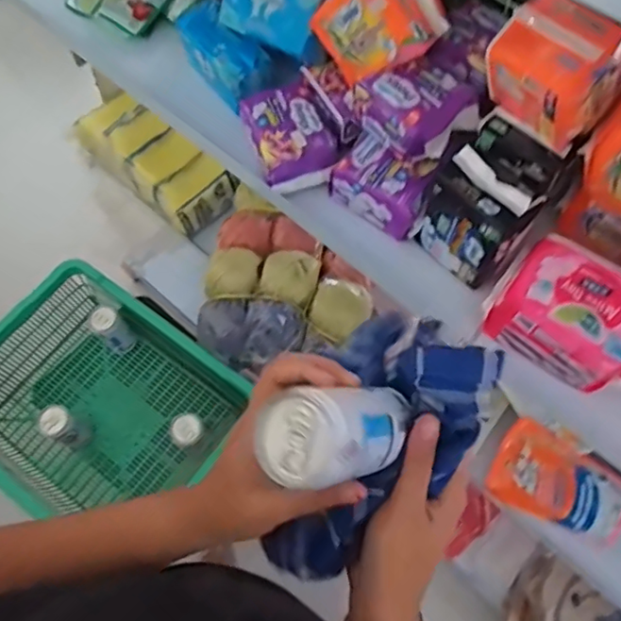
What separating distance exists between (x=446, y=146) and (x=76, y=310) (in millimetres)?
735

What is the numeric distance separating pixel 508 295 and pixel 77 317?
788mm

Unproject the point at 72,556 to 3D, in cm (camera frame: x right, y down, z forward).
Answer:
(-15.4, 15.9, 37.8)

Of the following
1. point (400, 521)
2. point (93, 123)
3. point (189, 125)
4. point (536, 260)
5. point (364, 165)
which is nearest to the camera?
point (400, 521)

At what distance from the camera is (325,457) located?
293mm

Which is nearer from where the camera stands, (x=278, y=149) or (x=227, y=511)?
(x=227, y=511)

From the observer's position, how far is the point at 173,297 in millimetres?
1196

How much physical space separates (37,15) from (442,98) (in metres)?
0.74

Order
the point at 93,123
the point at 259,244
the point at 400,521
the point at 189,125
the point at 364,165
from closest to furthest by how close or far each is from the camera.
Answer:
the point at 400,521 < the point at 364,165 < the point at 259,244 < the point at 93,123 < the point at 189,125

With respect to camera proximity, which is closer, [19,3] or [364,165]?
[364,165]

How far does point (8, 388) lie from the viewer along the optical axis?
1002 millimetres

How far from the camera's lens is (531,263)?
56.3cm

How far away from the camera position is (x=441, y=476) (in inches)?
13.87

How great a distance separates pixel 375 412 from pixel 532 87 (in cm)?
36.4

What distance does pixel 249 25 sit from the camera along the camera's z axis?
67.9cm

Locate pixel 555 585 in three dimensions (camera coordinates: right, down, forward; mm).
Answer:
(443, 498, 1057)

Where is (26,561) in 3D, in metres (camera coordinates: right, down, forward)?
(-0.182, 0.161, 0.375)

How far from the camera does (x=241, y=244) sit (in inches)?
36.56

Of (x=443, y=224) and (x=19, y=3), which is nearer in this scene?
(x=443, y=224)

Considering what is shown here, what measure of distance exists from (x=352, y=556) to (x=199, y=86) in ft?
3.44

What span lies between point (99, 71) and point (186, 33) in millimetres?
480

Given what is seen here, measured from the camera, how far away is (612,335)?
51.5 centimetres

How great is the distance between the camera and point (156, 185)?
41.71 inches
